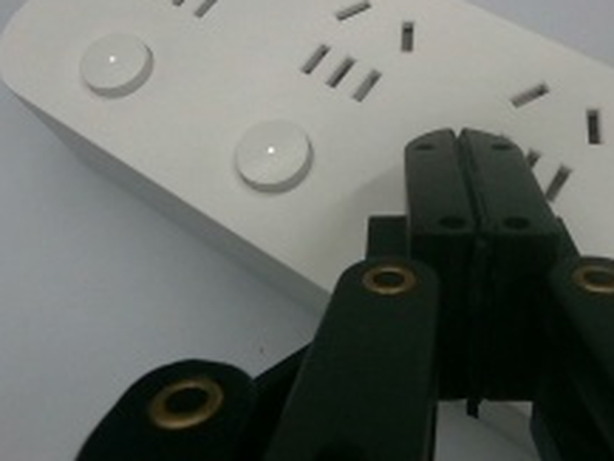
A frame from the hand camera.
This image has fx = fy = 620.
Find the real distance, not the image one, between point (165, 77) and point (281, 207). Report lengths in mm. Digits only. 40
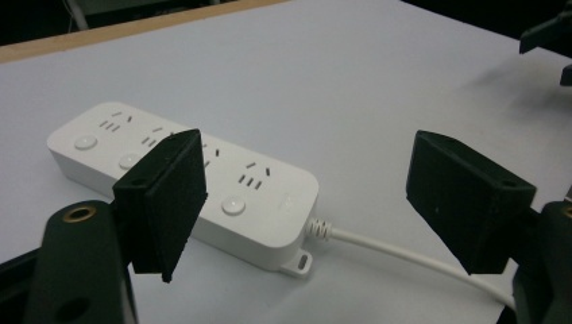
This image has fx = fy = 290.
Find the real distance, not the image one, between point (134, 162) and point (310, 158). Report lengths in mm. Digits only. 145
